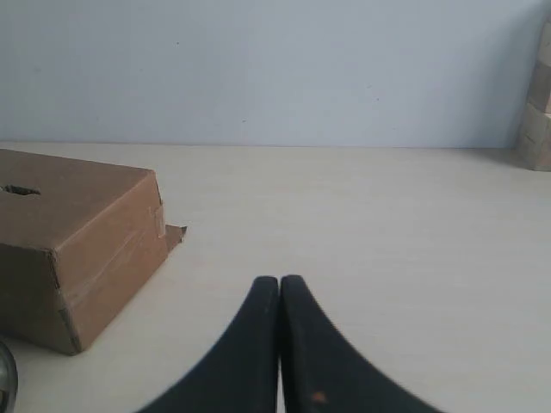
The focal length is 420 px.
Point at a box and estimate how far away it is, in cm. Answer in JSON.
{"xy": [84, 234], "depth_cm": 33.1}
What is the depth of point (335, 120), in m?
0.67
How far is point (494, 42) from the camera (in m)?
0.58
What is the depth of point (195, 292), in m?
0.41
